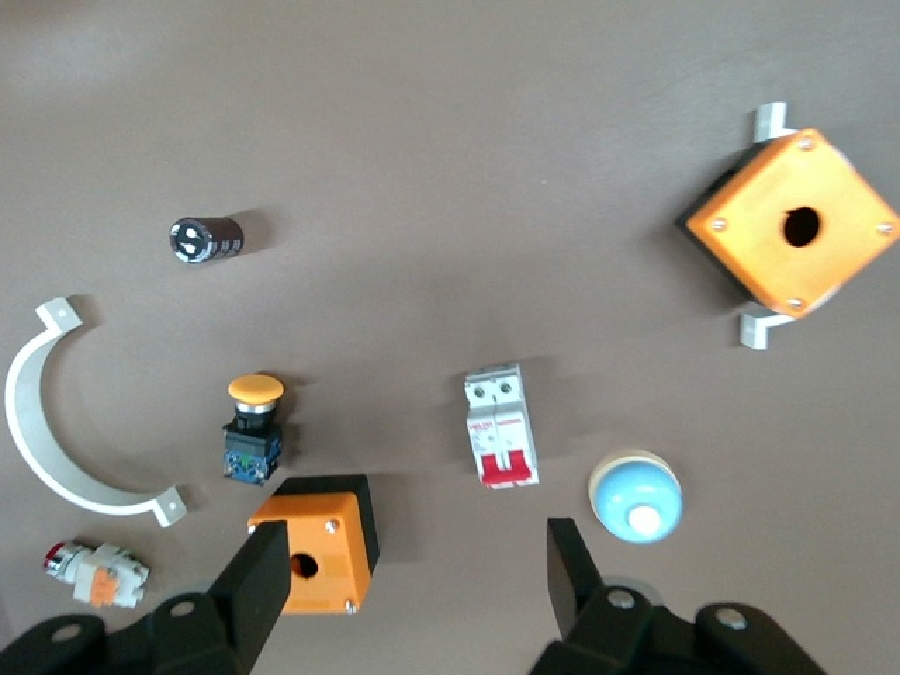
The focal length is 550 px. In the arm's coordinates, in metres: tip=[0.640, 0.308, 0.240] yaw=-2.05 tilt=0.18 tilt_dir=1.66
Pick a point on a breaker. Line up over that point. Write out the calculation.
Breaker: pixel (498, 411)
Spot straight below the gripper: (485, 351)
Error right in the image ≈ 0.013 m
Error up in the image ≈ -0.026 m
Image right, in the arm's axes = (cos(yaw), sin(yaw)) = (cos(-2.05), sin(-2.05)) = (-0.461, -0.887)
Image up, in the arm's axes = (-sin(yaw), cos(yaw)) = (0.887, -0.461)
Move = error right · image right + error up · image up = 0.013 · (-0.461, -0.887) + (-0.026) · (0.887, -0.461) = (-0.029, 0.000) m
Target = tip + move = (0.640, 0.308) + (-0.029, 0.000) = (0.611, 0.308) m
Length of the move = √((-0.029)² + 0.000²) = 0.029 m
Lined up before moving (within 0.02 m)? 0.029 ≥ 0.02, so no
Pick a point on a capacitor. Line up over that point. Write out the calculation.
Capacitor: pixel (198, 239)
Spot straight below the gripper: (485, 351)
Error right in the image ≈ -0.184 m
Error up in the image ≈ 0.083 m
Image right, in the arm's axes = (cos(yaw), sin(yaw)) = (cos(-2.05), sin(-2.05)) = (-0.461, -0.887)
Image up, in the arm's axes = (-sin(yaw), cos(yaw)) = (0.887, -0.461)
Move = error right · image right + error up · image up = -0.184 · (-0.461, -0.887) + 0.083 · (0.887, -0.461) = (0.158, 0.125) m
Target = tip + move = (0.640, 0.308) + (0.158, 0.125) = (0.798, 0.433) m
Length of the move = √(0.158² + 0.125²) = 0.201 m
Lined up before moving (within 0.02 m)? 0.201 ≥ 0.02, so no
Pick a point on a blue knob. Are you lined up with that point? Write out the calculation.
Blue knob: pixel (633, 488)
Spot straight below the gripper: (485, 351)
Error right in the image ≈ 0.104 m
Error up in the image ≈ -0.088 m
Image right, in the arm's axes = (cos(yaw), sin(yaw)) = (cos(-2.05), sin(-2.05)) = (-0.461, -0.887)
Image up, in the arm's axes = (-sin(yaw), cos(yaw)) = (0.887, -0.461)
Move = error right · image right + error up · image up = 0.104 · (-0.461, -0.887) + (-0.088) · (0.887, -0.461) = (-0.126, -0.052) m
Target = tip + move = (0.640, 0.308) + (-0.126, -0.052) = (0.514, 0.256) m
Length of the move = √((-0.126)² + (-0.052)²) = 0.136 m
Lined up (within 0.02 m)? 0.136 ≥ 0.02, so no
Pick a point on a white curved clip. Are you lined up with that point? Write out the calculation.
White curved clip: pixel (48, 460)
Spot straight below the gripper: (485, 351)
Error right in the image ≈ -0.372 m
Error up in the image ≈ -0.101 m
Image right, in the arm's axes = (cos(yaw), sin(yaw)) = (cos(-2.05), sin(-2.05)) = (-0.461, -0.887)
Image up, in the arm's axes = (-sin(yaw), cos(yaw)) = (0.887, -0.461)
Move = error right · image right + error up · image up = -0.372 · (-0.461, -0.887) + (-0.101) · (0.887, -0.461) = (0.082, 0.377) m
Target = tip + move = (0.640, 0.308) + (0.082, 0.377) = (0.722, 0.685) m
Length of the move = √(0.082² + 0.377²) = 0.386 m
Lined up (within 0.02 m)? 0.386 ≥ 0.02, so no
